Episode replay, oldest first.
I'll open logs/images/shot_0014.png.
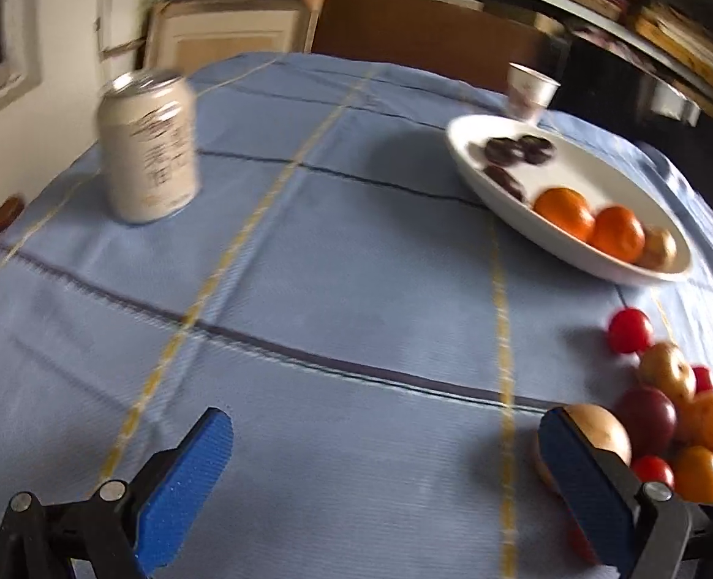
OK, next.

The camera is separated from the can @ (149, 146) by eighteen centimetres.
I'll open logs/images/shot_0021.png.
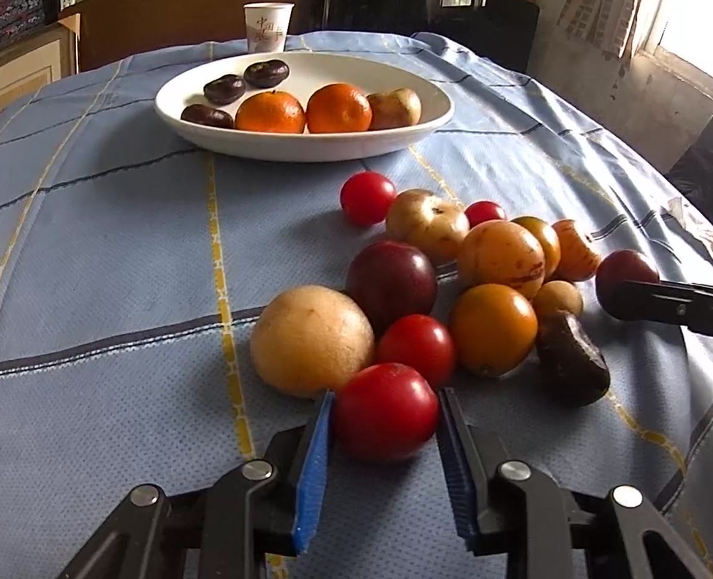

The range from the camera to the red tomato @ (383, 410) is ten centimetres.
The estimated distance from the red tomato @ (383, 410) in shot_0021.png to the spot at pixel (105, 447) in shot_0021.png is eleven centimetres.
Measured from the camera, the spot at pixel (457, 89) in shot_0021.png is forty-five centimetres away.
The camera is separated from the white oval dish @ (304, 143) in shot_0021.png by twenty-one centimetres.
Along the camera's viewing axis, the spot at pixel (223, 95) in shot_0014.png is thirty-eight centimetres out.
